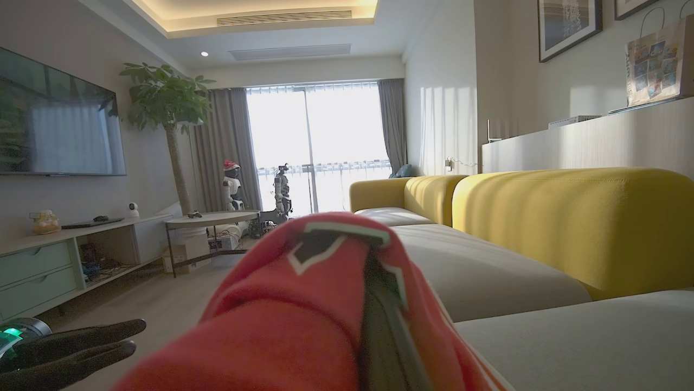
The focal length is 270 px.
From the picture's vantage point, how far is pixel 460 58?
7.341ft

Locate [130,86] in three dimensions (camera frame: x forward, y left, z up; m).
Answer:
(2.564, 2.104, 1.050)

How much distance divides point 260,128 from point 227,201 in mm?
1260

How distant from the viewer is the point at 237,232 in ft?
10.391

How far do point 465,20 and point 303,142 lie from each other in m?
2.561

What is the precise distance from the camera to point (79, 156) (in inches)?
74.93

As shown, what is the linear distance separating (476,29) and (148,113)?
119.52 inches

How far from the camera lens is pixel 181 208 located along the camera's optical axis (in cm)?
281.8

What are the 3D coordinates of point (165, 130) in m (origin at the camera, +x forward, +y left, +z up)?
(2.689, 1.830, 0.649)

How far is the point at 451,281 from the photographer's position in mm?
834

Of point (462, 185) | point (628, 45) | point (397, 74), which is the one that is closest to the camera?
point (628, 45)

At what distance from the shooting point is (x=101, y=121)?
6.956 ft

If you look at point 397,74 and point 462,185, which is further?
point 397,74

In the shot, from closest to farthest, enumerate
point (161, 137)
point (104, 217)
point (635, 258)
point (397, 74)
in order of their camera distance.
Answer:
point (635, 258) < point (104, 217) < point (161, 137) < point (397, 74)

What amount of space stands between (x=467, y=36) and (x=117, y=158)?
3076 mm

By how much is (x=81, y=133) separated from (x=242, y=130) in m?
1.946

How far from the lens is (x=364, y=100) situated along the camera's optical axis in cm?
406.5

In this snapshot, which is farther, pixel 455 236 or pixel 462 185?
pixel 462 185

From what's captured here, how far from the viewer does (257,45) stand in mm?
3496

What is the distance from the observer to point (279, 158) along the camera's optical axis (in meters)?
4.036

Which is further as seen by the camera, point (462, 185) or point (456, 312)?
point (462, 185)

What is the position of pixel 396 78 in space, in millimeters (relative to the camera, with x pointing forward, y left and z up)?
(3988, -754, 1724)

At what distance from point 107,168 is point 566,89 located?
3278 millimetres
